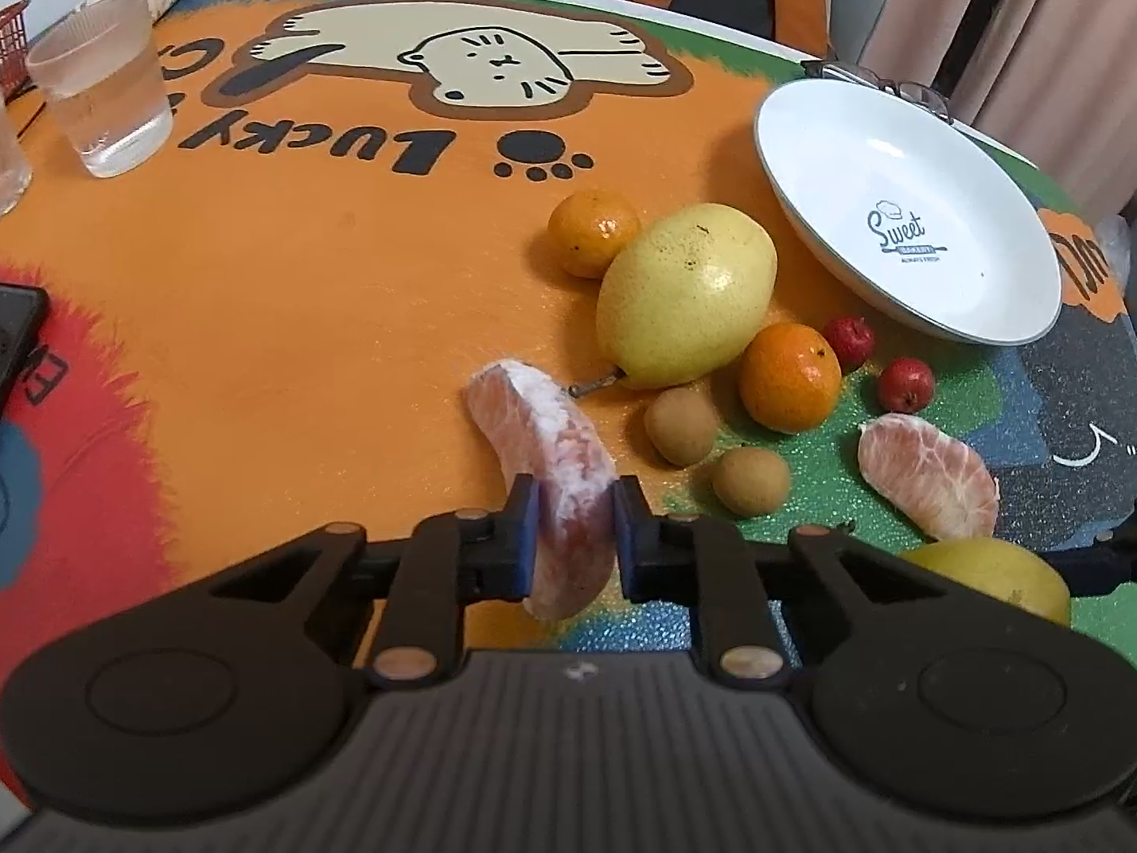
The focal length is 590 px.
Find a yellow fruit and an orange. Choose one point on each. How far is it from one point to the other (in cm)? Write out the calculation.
Yellow fruit: pixel (684, 297), depth ≈ 19.7 cm
Orange: pixel (790, 373), depth ≈ 20.8 cm
Difference across the image ≈ 5.0 cm
Depth difference = 20.8 − 19.7 = 1.1 cm
Total distance = √(difference across the image² + depth difference²) = √(5.0² + 1.1²) = 5.1 cm
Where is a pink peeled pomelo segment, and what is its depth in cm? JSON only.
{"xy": [538, 430], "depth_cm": 16.8}
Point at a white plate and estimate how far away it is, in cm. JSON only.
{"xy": [887, 193], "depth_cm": 32.1}
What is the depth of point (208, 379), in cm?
21.5
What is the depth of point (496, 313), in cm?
24.8
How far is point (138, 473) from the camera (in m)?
0.187
